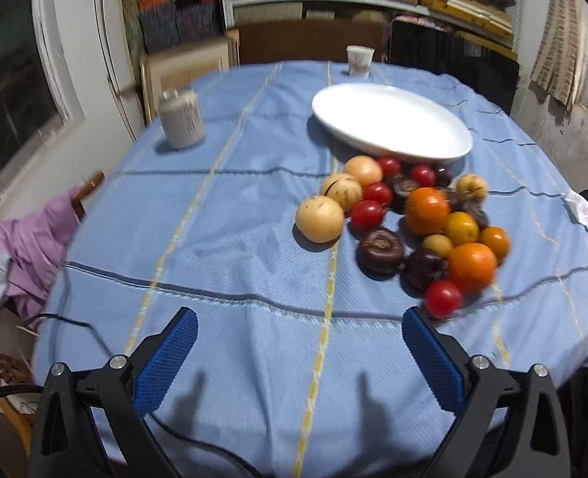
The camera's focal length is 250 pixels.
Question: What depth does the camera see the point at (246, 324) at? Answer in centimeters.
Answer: 17.2 cm

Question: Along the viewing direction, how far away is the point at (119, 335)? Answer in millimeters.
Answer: 166 mm

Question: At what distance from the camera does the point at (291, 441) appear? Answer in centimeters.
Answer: 11.6 cm

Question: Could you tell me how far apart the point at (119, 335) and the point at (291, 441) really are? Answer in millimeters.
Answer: 163 mm

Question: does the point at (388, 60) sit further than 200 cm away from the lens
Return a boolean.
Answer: false

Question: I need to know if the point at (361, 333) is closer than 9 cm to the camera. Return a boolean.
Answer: false

